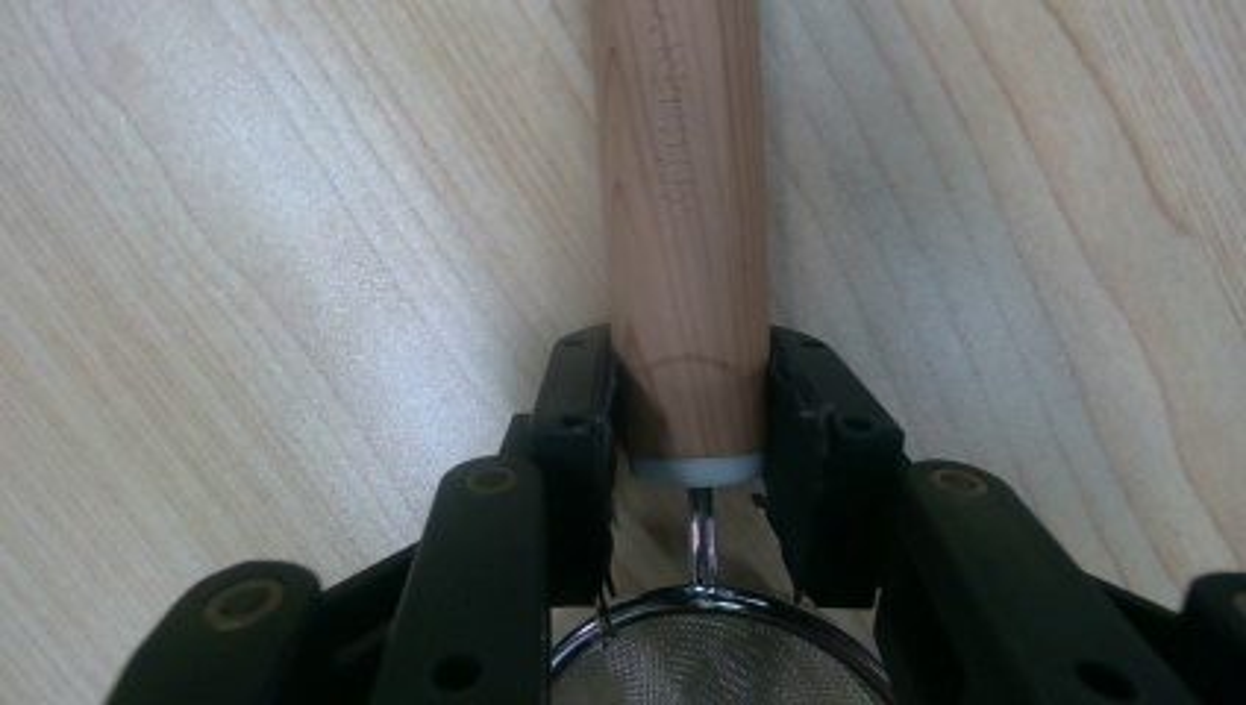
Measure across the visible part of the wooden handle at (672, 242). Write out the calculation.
Real size ≈ 2.1 cm
Endpoints: (607, 246), (766, 237)
Size in pixels = √((766 - 607)² + (246 - 237)²) = 159 px
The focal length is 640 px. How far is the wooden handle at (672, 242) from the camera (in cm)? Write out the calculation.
Depth = focal length × real size / size in pixels = 640 × 2.1 / 159 = 8.5 cm
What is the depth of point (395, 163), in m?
0.105
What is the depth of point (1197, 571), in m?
0.122
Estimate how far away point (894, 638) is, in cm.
7.0
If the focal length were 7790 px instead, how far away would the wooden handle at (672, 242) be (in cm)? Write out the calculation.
Depth = focal length × real size / size in pixels = 7790 × 2.1 / 159 = 102.9 cm
